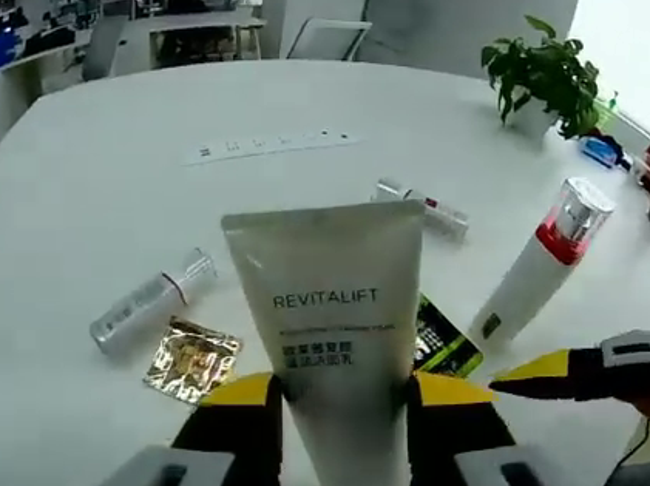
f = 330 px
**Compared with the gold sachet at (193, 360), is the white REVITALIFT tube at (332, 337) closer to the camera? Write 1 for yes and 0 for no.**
1

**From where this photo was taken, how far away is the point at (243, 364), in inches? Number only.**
9.1

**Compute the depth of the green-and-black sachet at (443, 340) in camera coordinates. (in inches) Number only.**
10.3

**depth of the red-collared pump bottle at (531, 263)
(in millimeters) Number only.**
198

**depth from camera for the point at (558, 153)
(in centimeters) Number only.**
72.5

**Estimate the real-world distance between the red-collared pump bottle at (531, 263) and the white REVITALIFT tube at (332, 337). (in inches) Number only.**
7.0

